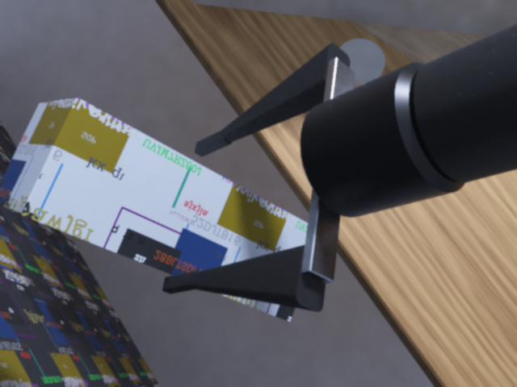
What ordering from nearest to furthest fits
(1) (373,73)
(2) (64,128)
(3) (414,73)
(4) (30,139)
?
(3) (414,73)
(2) (64,128)
(4) (30,139)
(1) (373,73)

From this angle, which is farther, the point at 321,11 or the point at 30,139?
the point at 321,11

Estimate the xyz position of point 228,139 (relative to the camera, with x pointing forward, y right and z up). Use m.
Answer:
(0.375, -0.019, 0.034)

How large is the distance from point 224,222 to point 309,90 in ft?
0.335

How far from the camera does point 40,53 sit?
139.1 cm

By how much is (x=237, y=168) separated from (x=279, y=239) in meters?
0.921

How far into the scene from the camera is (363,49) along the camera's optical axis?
528 mm

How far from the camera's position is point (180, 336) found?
3.975 feet

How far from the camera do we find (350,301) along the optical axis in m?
1.233

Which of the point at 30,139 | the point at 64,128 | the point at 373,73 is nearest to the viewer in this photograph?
the point at 64,128

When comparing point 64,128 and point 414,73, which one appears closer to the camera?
point 414,73

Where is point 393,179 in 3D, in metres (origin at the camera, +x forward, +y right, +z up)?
(0.242, 0.055, 0.006)

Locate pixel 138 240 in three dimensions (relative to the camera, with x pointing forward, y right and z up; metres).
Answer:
(0.338, -0.068, -0.027)

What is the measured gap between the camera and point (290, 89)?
1.091ft

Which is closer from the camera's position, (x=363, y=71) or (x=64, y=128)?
(x=64, y=128)

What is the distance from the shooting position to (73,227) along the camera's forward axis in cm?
31.6

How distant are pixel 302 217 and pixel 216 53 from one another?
0.766 metres

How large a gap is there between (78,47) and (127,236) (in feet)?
3.860

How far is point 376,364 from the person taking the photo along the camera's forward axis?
119.8cm

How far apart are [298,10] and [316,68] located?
257 millimetres

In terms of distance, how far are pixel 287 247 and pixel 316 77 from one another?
0.130 m

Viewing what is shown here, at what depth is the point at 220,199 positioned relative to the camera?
1.206 ft

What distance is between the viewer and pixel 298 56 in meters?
0.550
